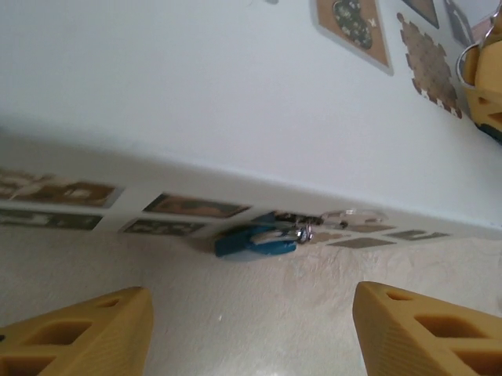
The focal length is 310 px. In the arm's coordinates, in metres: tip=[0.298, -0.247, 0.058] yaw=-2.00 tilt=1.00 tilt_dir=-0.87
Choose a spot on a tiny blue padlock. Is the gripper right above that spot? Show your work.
Tiny blue padlock: pixel (255, 241)
Going straight down, the gripper lands at: (192, 301)
Offset right in the image ~ 0.009 m
Offset up in the image ~ 0.019 m
Image right, in the arm's axes = (cos(yaw), sin(yaw)) = (cos(-2.00), sin(-2.00)) = (-0.416, -0.909)
Image up, in the arm's axes = (-sin(yaw), cos(yaw)) = (0.909, -0.416)
Move = offset right * image right + offset up * image up = 0.009 * (-0.416, -0.909) + 0.019 * (0.909, -0.416) = (0.014, -0.016) m
Target = tip + move = (0.298, -0.247) + (0.014, -0.016) = (0.312, -0.263) m
Distance to move = sqrt(0.014**2 + (-0.016)**2) = 0.021 m
Lined up (within 0.02 m)? 0.021 >= 0.02, so no
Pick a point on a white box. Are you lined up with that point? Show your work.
White box: pixel (195, 95)
Going straight down, the gripper lands at: (192, 301)
Offset right in the image ~ -0.039 m
Offset up in the image ~ 0.030 m
Image right, in the arm's axes = (cos(yaw), sin(yaw)) = (cos(-2.00), sin(-2.00)) = (-0.416, -0.909)
Image up, in the arm's axes = (-sin(yaw), cos(yaw)) = (0.909, -0.416)
Move = offset right * image right + offset up * image up = -0.039 * (-0.416, -0.909) + 0.030 * (0.909, -0.416) = (0.043, 0.023) m
Target = tip + move = (0.298, -0.247) + (0.043, 0.023) = (0.341, -0.224) m
Distance to move = sqrt(0.043**2 + 0.023**2) = 0.049 m
Lined up (within 0.02 m)? 0.049 >= 0.02, so no
